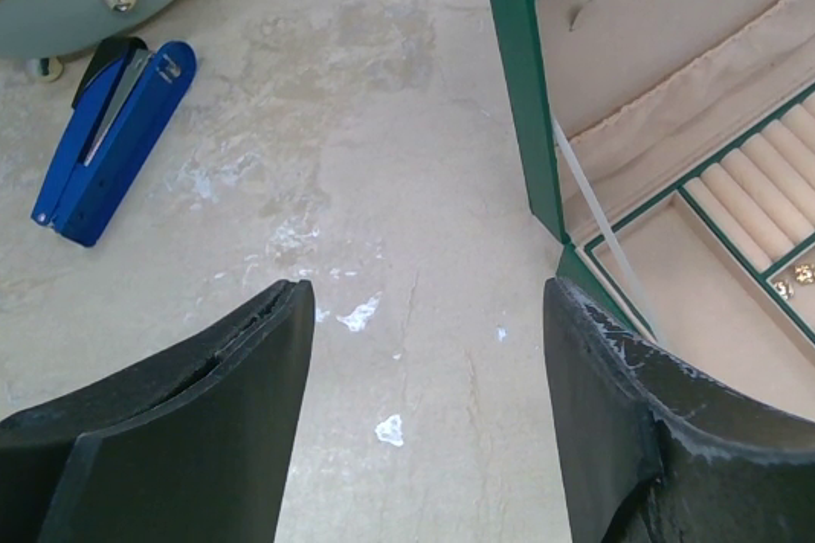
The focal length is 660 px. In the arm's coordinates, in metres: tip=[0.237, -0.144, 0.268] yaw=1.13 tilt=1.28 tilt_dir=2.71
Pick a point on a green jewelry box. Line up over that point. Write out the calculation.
Green jewelry box: at (798, 226)
Going straight down, the gripper lands at: (469, 417)
Gap right in the picture: about 0.181 m
Gap up in the picture: about 0.089 m
Picture right, in the arm's axes = (cos(yaw), sin(yaw)) = (cos(1.13), sin(1.13)) = (0.427, 0.904)
Picture up, in the arm's axes = (-sin(yaw), cos(yaw)) = (-0.904, 0.427)
Move = gap right * picture right + gap up * picture up = 0.181 * (0.427, 0.904) + 0.089 * (-0.904, 0.427) = (-0.003, 0.202) m
New position = tip + move = (0.237, -0.144) + (-0.003, 0.202) = (0.234, 0.058) m
Distance to move = sqrt((-0.003)^2 + 0.202^2) = 0.202 m
Lined up before the move (within 0.02 m)? 0.202 >= 0.02, so no
